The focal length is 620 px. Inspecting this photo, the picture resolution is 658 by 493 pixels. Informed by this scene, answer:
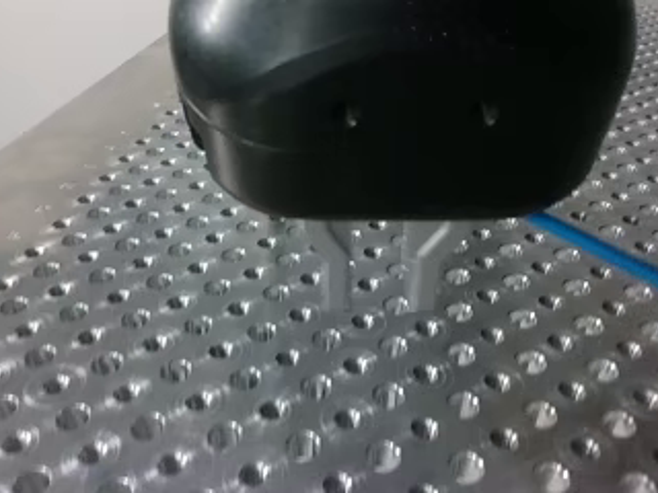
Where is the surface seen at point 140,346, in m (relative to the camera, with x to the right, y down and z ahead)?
(-0.056, 0.030, 0.185)

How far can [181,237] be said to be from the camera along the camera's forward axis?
9.31 inches

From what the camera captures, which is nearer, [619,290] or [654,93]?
[619,290]

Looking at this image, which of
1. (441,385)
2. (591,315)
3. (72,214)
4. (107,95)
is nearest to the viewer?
(441,385)

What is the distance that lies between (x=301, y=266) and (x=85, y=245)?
0.080m

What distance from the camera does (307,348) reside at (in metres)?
0.185

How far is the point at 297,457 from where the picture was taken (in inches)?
5.97

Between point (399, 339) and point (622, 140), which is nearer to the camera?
point (399, 339)

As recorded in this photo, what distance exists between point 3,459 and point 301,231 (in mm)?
127

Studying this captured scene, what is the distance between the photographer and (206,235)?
23.8 centimetres

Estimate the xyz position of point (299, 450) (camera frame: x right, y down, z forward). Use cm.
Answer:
(-0.7, 5.1, 15.3)

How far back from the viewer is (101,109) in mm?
345

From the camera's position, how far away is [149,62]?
0.417 meters

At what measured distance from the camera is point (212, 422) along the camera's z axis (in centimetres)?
16.1

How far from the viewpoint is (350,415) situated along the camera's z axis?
0.163 metres

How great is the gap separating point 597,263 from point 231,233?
0.135 m

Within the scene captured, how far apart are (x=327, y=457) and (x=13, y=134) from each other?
4.692ft
